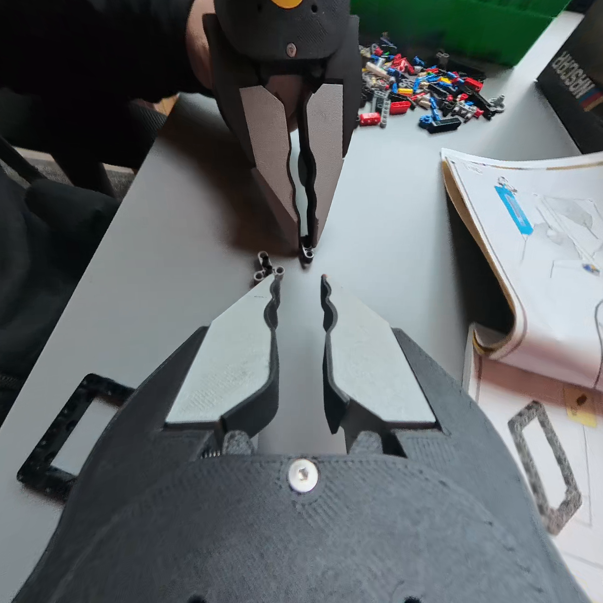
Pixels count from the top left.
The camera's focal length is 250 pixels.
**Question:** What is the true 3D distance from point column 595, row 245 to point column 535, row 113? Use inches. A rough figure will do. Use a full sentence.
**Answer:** A string stretched from point column 595, row 245 to point column 535, row 113 would measure 9 in.

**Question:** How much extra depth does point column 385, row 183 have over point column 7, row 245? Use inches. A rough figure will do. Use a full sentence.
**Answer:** The distance from the camera to point column 385, row 183 minus the distance to point column 7, row 245 comes out to 3 in.

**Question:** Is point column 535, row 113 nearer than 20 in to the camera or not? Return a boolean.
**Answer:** true

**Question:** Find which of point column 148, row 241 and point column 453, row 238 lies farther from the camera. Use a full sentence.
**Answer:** Ranking point column 148, row 241 and point column 453, row 238 by depth, the farther comes out as point column 453, row 238.

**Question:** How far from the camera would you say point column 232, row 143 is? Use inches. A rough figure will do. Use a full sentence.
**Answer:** Relative to the camera, point column 232, row 143 sits at a depth of 10 in.

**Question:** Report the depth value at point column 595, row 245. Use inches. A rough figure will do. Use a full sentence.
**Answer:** Point column 595, row 245 appears at a camera distance of 8 in.

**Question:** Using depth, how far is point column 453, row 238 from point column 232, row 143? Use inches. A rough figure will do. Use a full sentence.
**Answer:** A straight line from point column 453, row 238 to point column 232, row 143 would be 9 in long.

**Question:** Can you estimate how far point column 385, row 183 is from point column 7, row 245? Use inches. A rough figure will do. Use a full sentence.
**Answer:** The actual distance between point column 7, row 245 and point column 385, row 183 is close to 12 in.

